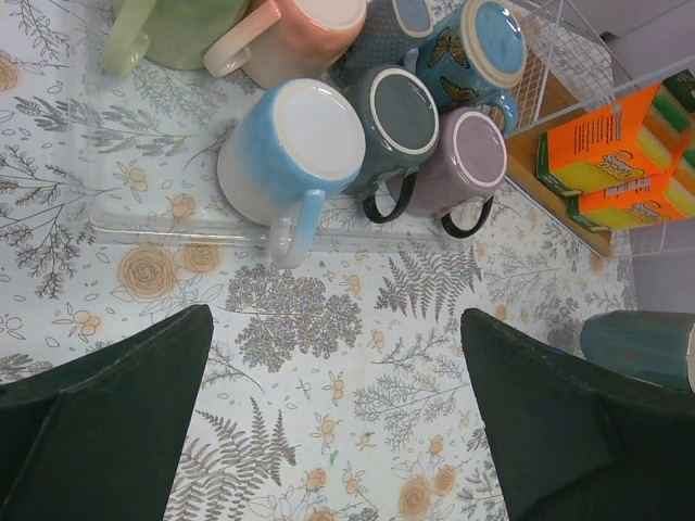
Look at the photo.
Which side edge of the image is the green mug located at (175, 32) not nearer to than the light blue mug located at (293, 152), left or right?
right
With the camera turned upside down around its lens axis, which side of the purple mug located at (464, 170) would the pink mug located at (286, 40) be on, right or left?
right
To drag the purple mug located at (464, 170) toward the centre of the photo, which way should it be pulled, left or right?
left
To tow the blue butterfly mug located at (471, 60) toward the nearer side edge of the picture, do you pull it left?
no
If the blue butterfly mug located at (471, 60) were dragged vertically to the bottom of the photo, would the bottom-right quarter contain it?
yes
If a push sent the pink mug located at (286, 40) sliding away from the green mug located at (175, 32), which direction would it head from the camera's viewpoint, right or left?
right
